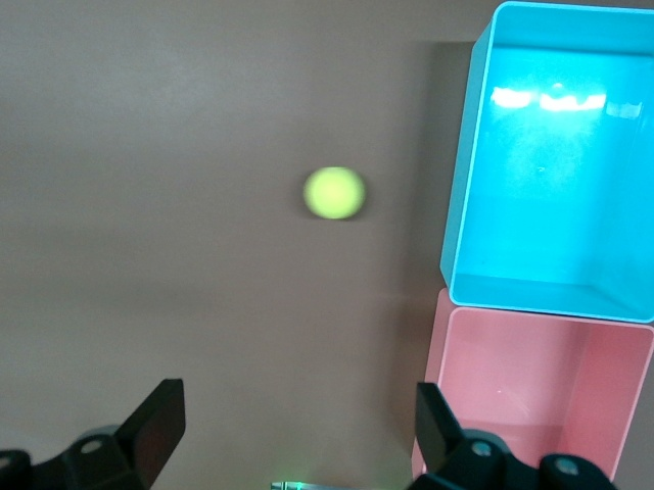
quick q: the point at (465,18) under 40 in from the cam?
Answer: yes
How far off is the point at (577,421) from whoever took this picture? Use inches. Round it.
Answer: I'd say 22 in.
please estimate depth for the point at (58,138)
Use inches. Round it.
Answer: Looks like 21 in.
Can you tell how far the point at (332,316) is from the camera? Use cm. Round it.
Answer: Depth: 58 cm.
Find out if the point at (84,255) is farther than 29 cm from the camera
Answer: yes
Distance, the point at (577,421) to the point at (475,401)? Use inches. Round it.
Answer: Roughly 6 in in a straight line.
